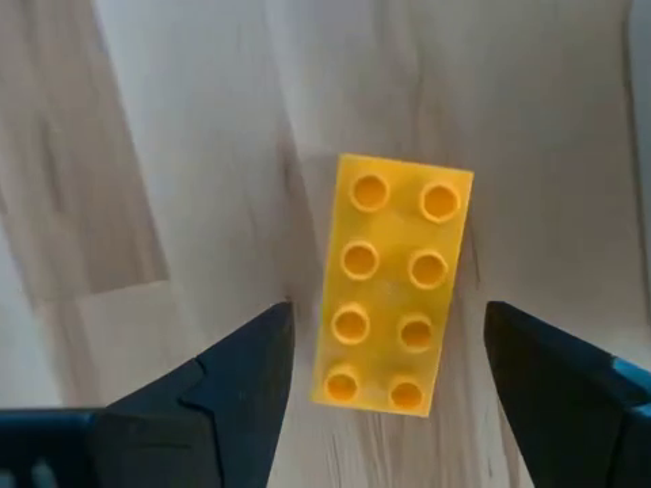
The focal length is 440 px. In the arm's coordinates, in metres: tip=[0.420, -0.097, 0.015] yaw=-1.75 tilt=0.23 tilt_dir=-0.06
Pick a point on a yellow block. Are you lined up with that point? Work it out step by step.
Yellow block: at (400, 209)
Going straight down, the gripper lands at: (395, 320)
Offset right in the image ≈ 0.001 m
Offset up in the image ≈ 0.028 m
Image right, in the arm's axes = (cos(yaw), sin(yaw)) = (cos(-1.75), sin(-1.75)) = (-0.178, -0.984)
Image up, in the arm's axes = (-sin(yaw), cos(yaw)) = (0.984, -0.178)
Move = offset right × image right + offset up × image up = 0.001 × (-0.178, -0.984) + 0.028 × (0.984, -0.178) = (0.027, -0.006) m
New position = tip + move = (0.420, -0.097) + (0.027, -0.006) = (0.447, -0.103) m
Distance to move = √(0.027² + (-0.006)²) = 0.028 m
Lined up (within 0.02 m)? 0.028 ≥ 0.02, so no
